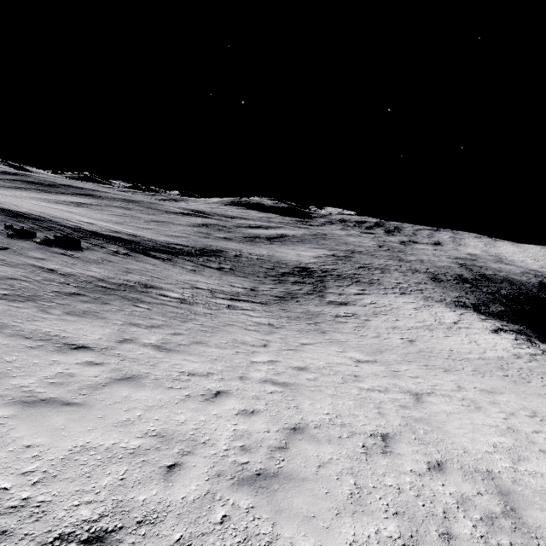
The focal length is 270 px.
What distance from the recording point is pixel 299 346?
44.2 feet

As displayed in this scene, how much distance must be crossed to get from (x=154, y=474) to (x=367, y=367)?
10.1m

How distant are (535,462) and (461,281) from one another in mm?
50400

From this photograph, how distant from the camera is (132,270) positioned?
2080 centimetres

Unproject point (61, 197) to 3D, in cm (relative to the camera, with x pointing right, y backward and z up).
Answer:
(-5346, -6912, 1912)

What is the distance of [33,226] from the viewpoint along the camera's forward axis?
22.1m

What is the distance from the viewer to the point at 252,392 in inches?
295

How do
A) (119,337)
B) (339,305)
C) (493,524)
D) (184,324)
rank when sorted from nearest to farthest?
(493,524)
(119,337)
(184,324)
(339,305)

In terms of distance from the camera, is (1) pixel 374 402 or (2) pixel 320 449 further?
(1) pixel 374 402

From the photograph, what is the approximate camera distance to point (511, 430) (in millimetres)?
8125

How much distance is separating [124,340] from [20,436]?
16.7 ft

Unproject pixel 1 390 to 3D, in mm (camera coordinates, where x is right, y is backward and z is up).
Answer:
(-4961, -4984, -2142)

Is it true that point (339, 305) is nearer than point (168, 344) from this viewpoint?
No

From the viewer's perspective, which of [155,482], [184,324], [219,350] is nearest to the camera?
[155,482]

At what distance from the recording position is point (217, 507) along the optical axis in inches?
144

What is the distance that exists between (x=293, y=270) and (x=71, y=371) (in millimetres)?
32668

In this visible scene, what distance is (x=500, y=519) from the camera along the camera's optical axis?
4.55 m

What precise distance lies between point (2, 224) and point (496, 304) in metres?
55.6

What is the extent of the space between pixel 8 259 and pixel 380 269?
158ft

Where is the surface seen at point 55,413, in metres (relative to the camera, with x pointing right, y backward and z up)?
(-3.77, -4.74, -2.44)

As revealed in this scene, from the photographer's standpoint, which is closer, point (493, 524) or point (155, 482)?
point (155, 482)

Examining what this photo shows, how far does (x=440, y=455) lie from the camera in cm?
616

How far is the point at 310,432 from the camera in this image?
238 inches
